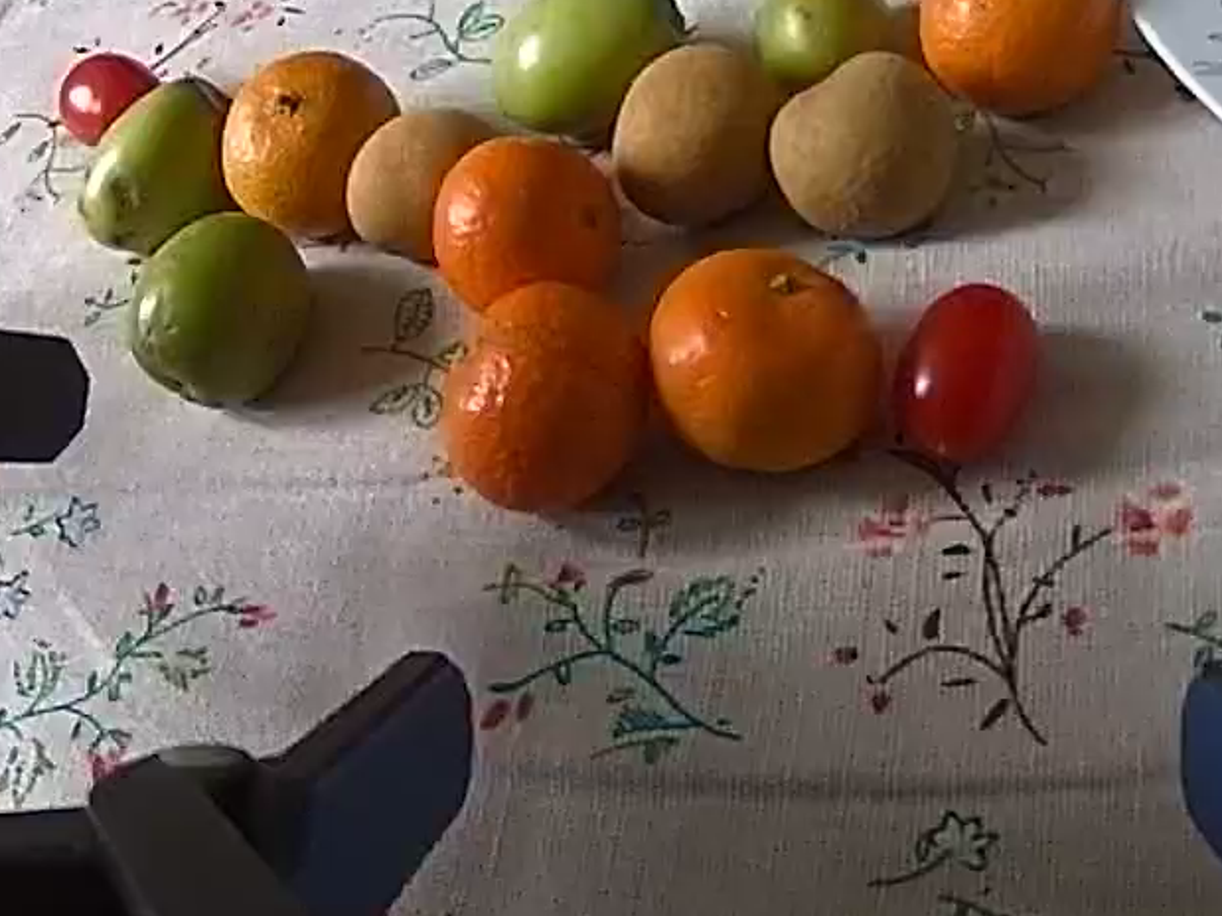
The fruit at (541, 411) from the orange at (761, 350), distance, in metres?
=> Around 0.031 metres.
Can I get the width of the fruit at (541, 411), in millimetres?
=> Around 28 millimetres.
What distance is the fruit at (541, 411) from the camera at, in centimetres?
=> Around 19.6 centimetres.
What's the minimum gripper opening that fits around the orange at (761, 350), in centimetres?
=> Around 3.1 centimetres.
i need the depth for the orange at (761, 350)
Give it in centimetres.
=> Around 19.6 centimetres.
